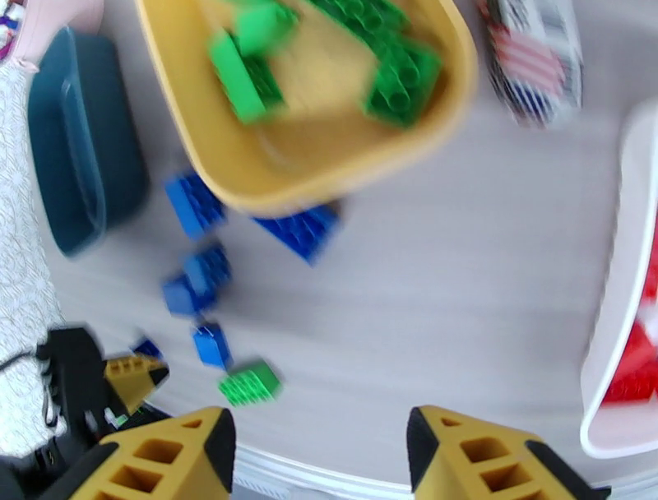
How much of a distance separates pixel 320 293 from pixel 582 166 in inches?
8.20

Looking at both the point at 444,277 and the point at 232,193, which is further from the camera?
the point at 444,277

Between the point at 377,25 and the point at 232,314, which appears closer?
the point at 377,25

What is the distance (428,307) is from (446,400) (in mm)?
90

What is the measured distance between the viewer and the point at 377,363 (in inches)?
10.42

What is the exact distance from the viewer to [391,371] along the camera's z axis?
0.859 ft

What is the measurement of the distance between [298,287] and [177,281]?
4.42 inches

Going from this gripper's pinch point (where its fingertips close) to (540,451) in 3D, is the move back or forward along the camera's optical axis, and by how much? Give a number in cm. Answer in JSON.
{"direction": "back", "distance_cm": 3.5}

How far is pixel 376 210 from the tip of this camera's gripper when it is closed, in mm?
157

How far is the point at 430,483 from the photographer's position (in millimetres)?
67

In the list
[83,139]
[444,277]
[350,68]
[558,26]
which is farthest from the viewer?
[83,139]

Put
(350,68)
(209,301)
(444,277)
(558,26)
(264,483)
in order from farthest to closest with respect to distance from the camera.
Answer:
1. (264,483)
2. (209,301)
3. (444,277)
4. (350,68)
5. (558,26)

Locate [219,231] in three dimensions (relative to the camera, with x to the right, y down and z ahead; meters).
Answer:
(-0.089, -0.018, 0.279)

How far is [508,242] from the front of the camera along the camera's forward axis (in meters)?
0.196

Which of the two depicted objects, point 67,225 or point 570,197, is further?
point 67,225

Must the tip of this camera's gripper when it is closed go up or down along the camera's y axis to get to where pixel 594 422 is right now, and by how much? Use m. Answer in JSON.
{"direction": "down", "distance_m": 0.064}

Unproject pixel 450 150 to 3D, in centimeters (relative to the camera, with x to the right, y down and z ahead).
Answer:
(7.4, -6.2, 19.2)

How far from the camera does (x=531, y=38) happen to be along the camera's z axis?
4.86 inches

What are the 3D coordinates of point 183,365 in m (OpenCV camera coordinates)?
(-0.171, 0.133, 0.372)

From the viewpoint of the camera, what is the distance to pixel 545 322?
7.92 inches

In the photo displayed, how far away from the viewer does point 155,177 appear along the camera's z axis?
29.0 centimetres

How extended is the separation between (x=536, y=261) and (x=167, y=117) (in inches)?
12.18

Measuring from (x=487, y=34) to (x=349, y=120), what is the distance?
0.342 ft

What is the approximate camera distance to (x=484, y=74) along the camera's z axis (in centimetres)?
16.8

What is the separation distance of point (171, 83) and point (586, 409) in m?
0.343

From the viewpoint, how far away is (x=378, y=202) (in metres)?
0.221

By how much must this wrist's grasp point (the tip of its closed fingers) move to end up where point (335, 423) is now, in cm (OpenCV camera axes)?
(0.7, 11.5, 21.7)
